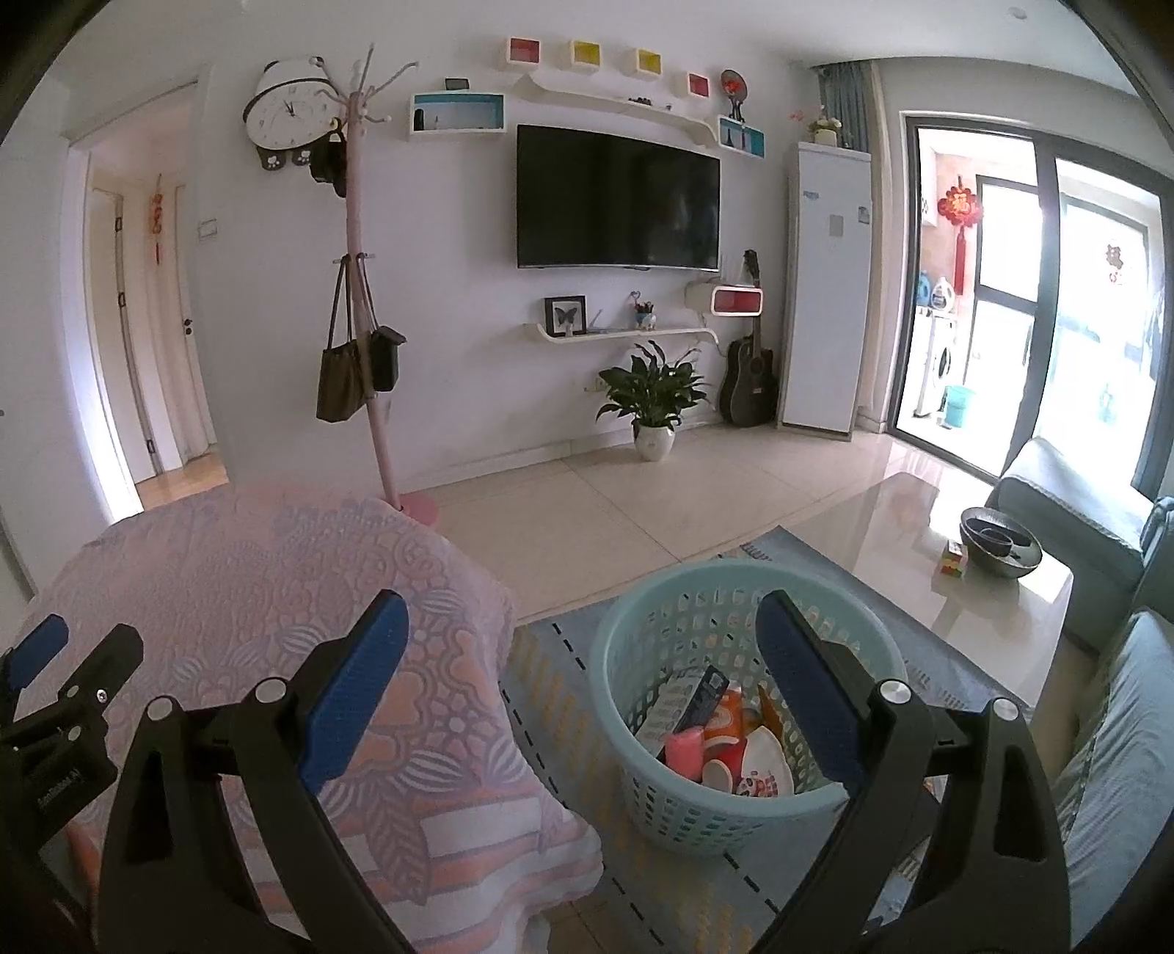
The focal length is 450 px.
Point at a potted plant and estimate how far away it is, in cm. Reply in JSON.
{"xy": [654, 392], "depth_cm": 192.2}
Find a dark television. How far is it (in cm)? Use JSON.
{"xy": [596, 200], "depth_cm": 163.7}
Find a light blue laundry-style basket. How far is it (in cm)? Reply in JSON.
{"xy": [690, 614], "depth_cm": 41.8}
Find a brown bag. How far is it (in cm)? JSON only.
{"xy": [340, 379], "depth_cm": 127.3}
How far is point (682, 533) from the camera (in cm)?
158.3
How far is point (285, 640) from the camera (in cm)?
22.0
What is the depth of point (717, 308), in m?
2.06
